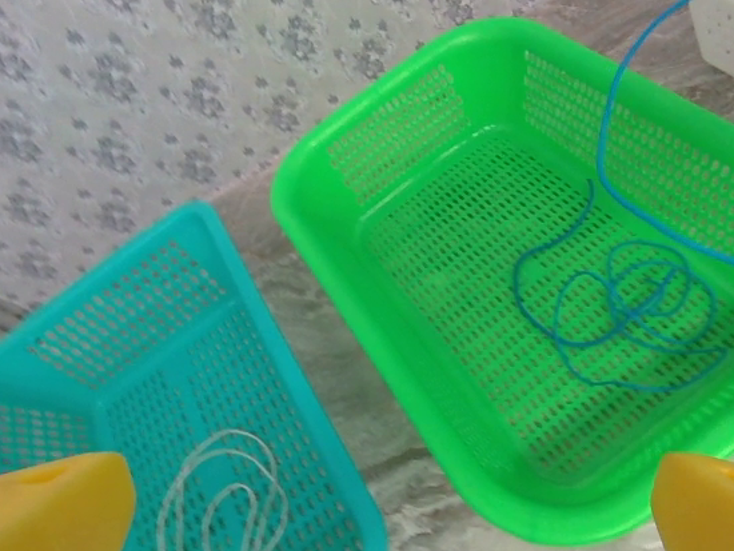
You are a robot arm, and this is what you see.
What distance separates the spot at pixel 623,256 from the camera? (Unit: centimetres) 39.3
How far from the camera would you say the spot at pixel 413,167 is? (Unit: centimetres) 50.6
Tell me which of the spot at pixel 307,195 and the spot at pixel 255,252 sits nearer to the lens. spot at pixel 307,195
I need the actual distance from the spot at pixel 182,483 to the spot at pixel 413,167, not the on-screen one. (Unit: centimetres) 35.0
Between the spot at pixel 182,483 and the spot at pixel 355,84, which is further from where the shot was taken? spot at pixel 355,84
